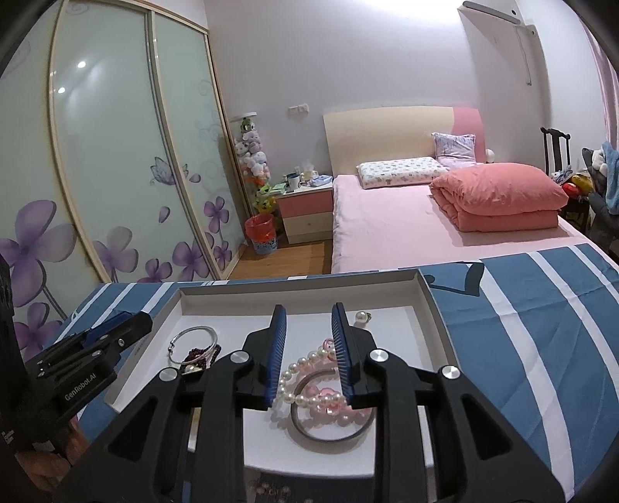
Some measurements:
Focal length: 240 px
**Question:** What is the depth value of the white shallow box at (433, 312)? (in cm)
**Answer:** 20.2cm

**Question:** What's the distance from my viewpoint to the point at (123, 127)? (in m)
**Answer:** 0.834m

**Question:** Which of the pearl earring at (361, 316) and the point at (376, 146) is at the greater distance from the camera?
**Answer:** the point at (376, 146)

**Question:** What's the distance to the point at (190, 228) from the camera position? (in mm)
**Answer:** 1439mm

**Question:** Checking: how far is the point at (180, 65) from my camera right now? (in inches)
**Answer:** 46.3in

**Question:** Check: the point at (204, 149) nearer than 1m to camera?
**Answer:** nope

